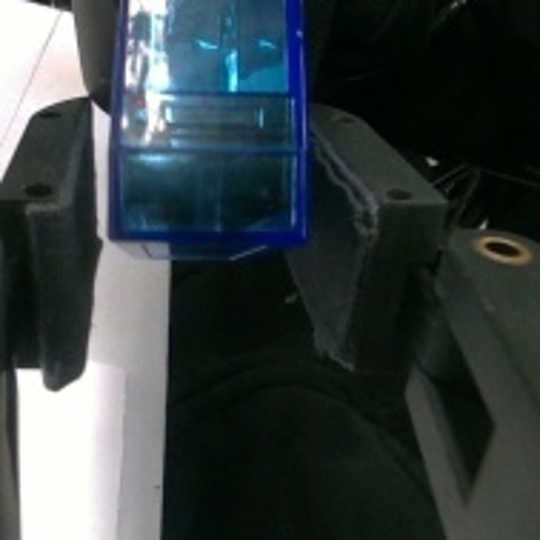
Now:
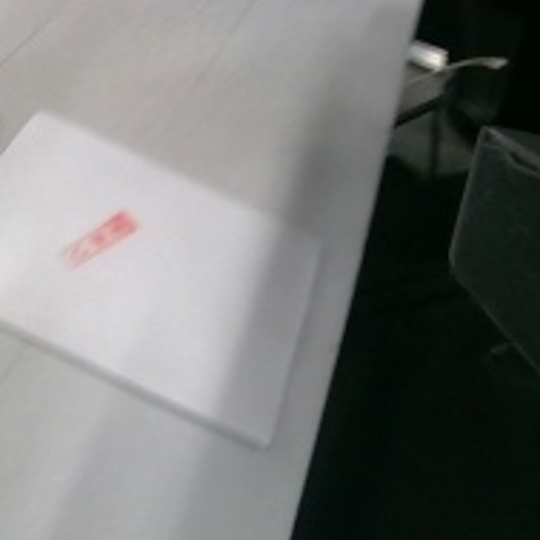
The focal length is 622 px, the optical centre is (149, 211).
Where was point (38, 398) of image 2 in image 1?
out of view
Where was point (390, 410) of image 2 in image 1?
[226, 528]
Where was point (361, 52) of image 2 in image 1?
hidden
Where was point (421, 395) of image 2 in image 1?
[252, 504]
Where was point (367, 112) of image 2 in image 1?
hidden
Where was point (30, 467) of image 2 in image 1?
out of view
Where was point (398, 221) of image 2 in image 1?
[197, 314]
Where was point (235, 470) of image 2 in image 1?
out of view
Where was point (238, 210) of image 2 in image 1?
hidden
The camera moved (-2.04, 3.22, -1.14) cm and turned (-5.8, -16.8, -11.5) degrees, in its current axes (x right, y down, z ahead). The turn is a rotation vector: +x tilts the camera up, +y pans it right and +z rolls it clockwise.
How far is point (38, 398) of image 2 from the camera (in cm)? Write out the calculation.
Same point in image 1: out of view, so can't triangulate
Depth by eye ≈ 21.2 cm
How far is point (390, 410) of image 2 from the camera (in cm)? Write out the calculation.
Same point in image 1: (226, 528)
Lens distortion: small
Without the rotation = (226, 528) rotated by (5.8, 16.8, 11.5) degrees = (352, 498)
Disparity in y = 498 − 410 = 88 px
Pixels from centre = 498 − 211 = 287 px
Depth = (focal length × move down − pixels from centre × move ahead) / disparity = (622 × 3.22 − 287 × (-1.14)) / 88 = (2002.84 − (-327.18)) / 88 = 2330.02 / 88 = 26.5 cm
